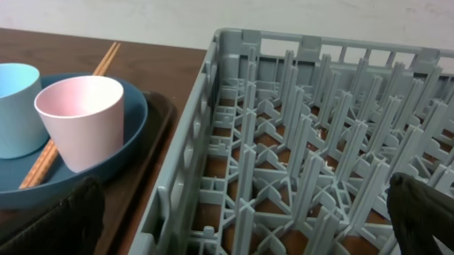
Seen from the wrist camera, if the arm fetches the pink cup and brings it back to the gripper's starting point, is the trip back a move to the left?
No.
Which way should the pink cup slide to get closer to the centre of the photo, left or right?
Right.
